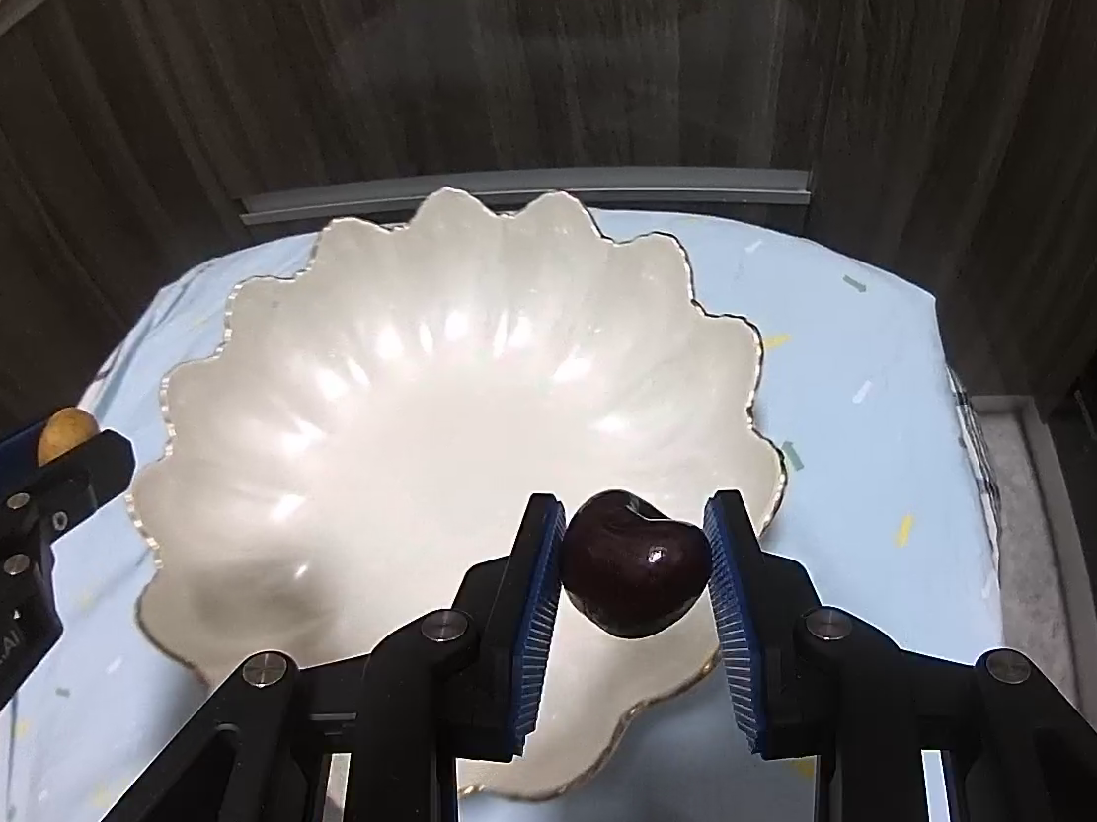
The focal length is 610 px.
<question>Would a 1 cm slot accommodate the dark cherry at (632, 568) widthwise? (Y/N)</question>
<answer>N.</answer>
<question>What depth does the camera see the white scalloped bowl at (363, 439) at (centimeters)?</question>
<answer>29 cm.</answer>
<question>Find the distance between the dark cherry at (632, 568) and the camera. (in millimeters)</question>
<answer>103 mm.</answer>
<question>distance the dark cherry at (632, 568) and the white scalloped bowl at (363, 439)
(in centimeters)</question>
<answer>24 cm.</answer>
